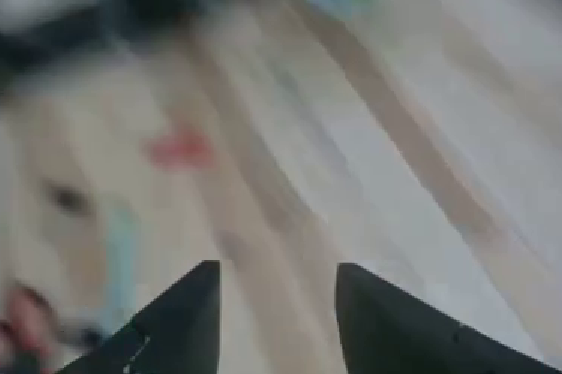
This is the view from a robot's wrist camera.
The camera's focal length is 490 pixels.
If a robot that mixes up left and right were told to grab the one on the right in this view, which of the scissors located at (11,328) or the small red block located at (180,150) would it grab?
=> the scissors
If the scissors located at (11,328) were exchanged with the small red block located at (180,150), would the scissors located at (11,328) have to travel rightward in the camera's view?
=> yes
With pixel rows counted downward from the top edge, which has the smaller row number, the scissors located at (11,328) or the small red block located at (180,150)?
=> the small red block
